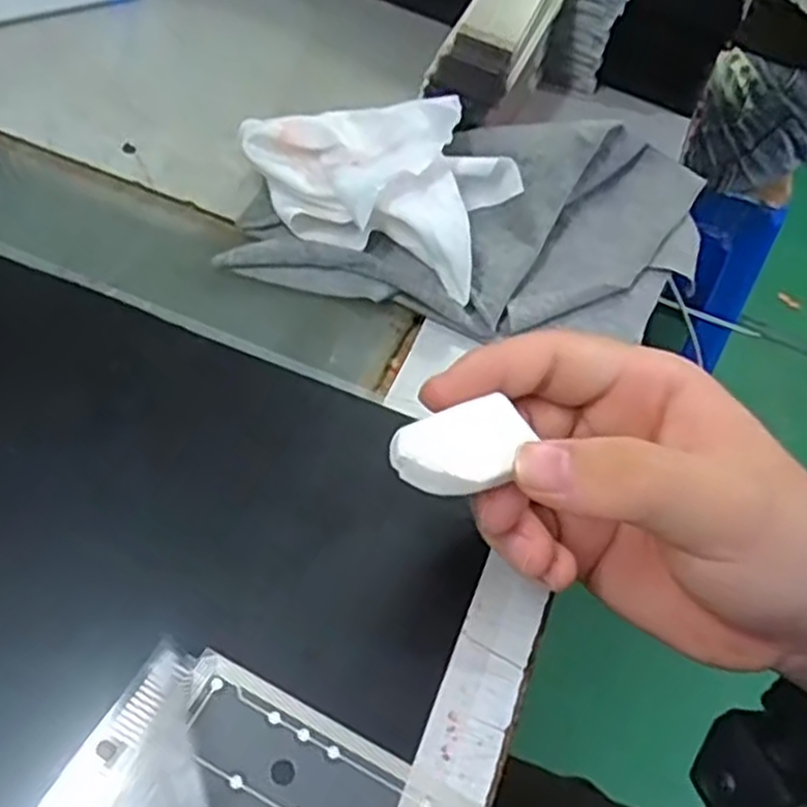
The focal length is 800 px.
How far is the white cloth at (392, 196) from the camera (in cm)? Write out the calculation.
Edge pixels: (255, 168), (519, 170)
Real size: about 11.4 cm
Size in pixels = sqrt((519 - 255)^2 + (170 - 168)^2) = 264 px
Distance = focal length * real size / size in pixels = 800 * 11.4 / 264 = 34.5 cm
